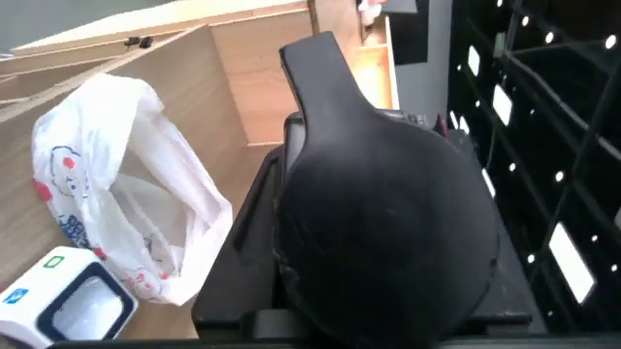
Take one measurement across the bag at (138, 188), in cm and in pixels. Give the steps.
Real span ≈ 20.7 cm
Edge pixels: (67, 237), (194, 152)
Apparent span = √((194 − 67)² + (237 − 152)²) = 153 px
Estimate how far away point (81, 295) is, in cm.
35.2
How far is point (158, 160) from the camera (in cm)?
50.6
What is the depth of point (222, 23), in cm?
73.1
